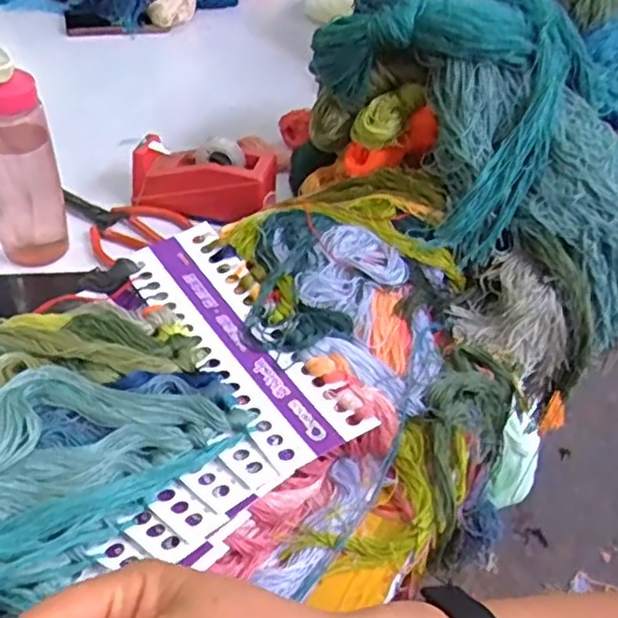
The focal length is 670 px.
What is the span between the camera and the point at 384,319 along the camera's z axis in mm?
544

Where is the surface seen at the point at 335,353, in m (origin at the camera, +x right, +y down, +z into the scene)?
(0.020, 0.033, 0.504)

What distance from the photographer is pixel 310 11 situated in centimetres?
123.6

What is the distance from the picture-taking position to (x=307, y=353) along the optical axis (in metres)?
0.504

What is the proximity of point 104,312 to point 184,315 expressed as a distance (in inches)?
2.33

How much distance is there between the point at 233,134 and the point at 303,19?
0.484 meters

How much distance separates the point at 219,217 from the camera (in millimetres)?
738

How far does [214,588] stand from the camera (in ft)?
0.836

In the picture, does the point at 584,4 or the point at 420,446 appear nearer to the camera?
the point at 420,446

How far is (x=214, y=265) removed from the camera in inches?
22.09

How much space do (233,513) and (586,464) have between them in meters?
1.157

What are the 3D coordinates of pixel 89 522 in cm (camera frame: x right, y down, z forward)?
(-12.7, 12.4, 39.0)

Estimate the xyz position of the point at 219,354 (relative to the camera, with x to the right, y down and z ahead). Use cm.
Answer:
(-6.6, 3.3, 49.9)

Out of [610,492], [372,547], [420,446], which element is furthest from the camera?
[610,492]

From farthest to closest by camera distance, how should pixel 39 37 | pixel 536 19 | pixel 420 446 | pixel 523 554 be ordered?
pixel 523 554 → pixel 39 37 → pixel 536 19 → pixel 420 446

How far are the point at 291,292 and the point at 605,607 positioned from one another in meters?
0.308

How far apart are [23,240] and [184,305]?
8.42 inches

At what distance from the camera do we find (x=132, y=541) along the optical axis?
394mm

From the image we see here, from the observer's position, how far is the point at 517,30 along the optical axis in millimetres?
612

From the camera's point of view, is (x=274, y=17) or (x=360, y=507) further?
(x=274, y=17)

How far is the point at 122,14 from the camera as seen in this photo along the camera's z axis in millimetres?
1126

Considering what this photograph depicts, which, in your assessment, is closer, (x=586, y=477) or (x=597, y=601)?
(x=597, y=601)

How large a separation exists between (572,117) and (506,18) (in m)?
0.112
